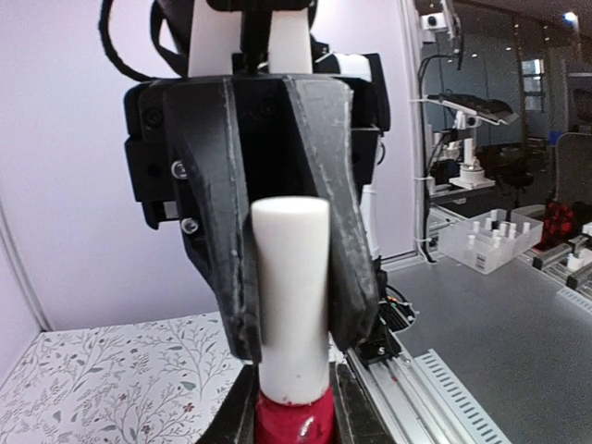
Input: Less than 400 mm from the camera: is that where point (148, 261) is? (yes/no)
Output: no
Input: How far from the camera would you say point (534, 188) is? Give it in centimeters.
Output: It's 268.8 cm away.
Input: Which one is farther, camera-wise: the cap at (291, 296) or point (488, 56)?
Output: Looks like point (488, 56).
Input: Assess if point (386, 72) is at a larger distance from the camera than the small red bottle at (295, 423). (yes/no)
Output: yes
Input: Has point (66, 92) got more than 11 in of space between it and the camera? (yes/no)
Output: yes
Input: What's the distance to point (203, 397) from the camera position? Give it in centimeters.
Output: Maybe 41.9 cm.
